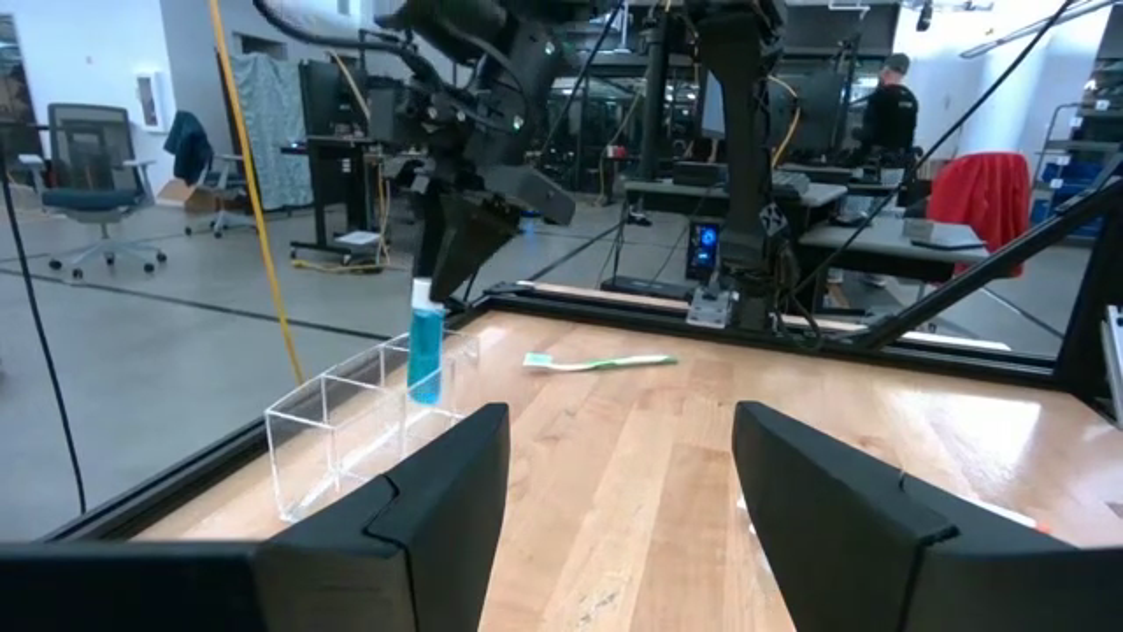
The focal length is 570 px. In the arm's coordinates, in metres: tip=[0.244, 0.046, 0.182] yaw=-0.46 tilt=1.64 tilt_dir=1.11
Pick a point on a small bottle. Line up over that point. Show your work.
Small bottle: pixel (427, 327)
Spot straight below the gripper: below the image
Offset right in the image ≈ -0.106 m
Offset up in the image ≈ 0.288 m
Image right, in the arm's axes = (cos(yaw), sin(yaw)) = (cos(-0.46), sin(-0.46)) = (0.896, -0.444)
Image up, in the arm's axes = (-sin(yaw), cos(yaw)) = (0.444, 0.896)
Move = offset right × image right + offset up × image up = -0.106 × (0.896, -0.444) + 0.288 × (0.444, 0.896) = (0.033, 0.305) m
New position = tip + move = (0.244, 0.046) + (0.033, 0.305) = (0.277, 0.351) m
Length of the move = √(0.033² + 0.305²) = 0.307 m
Already lined up (within 0.02 m)? 0.307 ≥ 0.02, so no
